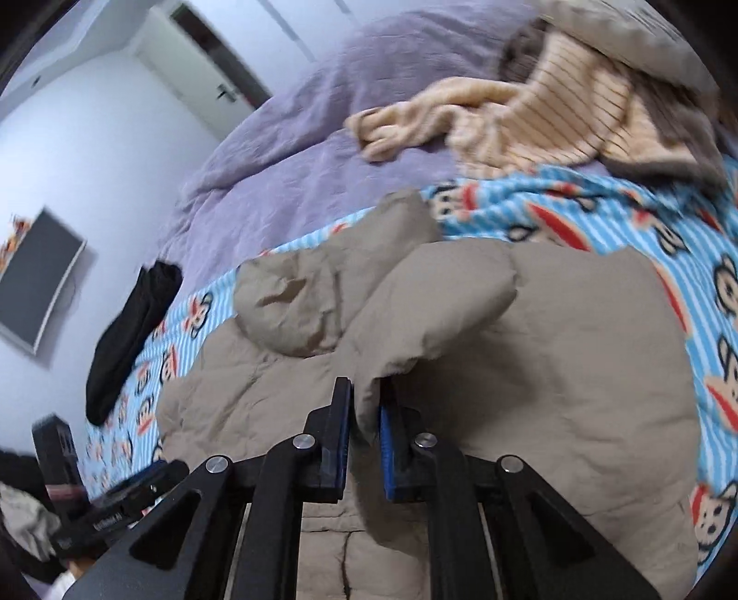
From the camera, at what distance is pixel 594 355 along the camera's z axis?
0.394 ft

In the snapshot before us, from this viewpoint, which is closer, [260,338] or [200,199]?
[260,338]

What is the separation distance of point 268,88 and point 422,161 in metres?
1.892

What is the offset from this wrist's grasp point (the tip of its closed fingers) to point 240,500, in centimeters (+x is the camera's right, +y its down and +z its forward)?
(-3.4, 1.4, -6.9)

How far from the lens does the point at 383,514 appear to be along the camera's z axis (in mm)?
116

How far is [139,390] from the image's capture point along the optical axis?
435mm

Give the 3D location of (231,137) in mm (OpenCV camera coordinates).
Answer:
(-398, -540, 674)

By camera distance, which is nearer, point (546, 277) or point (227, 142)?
point (546, 277)

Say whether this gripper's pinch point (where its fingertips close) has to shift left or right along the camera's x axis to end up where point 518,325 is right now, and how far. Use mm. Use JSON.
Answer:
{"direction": "right", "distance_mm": 99}

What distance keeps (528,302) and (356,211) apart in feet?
0.916

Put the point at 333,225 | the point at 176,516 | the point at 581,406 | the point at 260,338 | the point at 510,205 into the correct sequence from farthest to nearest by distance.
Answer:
the point at 333,225 → the point at 260,338 → the point at 510,205 → the point at 581,406 → the point at 176,516

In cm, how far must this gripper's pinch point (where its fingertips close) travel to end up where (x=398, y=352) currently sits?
4.9

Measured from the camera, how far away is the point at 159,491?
140 millimetres

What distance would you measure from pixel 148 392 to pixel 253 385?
35.0 centimetres

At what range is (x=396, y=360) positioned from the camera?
0.087 meters

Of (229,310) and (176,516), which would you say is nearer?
(176,516)

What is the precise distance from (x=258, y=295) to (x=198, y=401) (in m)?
0.139

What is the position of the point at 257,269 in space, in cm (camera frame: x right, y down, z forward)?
(-12.0, -5.2, 30.8)

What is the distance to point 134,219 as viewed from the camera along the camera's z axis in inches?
55.77

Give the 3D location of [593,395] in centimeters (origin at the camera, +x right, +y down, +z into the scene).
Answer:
(12.7, 4.4, 11.2)

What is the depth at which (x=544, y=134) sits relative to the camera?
0.244m

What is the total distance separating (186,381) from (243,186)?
0.594 m

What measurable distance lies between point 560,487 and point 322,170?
549mm

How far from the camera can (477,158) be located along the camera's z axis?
272mm

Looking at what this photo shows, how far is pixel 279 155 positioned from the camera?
646mm

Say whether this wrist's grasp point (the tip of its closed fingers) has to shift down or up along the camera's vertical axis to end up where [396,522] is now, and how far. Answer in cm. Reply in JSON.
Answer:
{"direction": "down", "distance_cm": 6.9}

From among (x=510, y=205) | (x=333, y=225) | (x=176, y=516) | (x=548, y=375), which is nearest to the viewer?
(x=176, y=516)
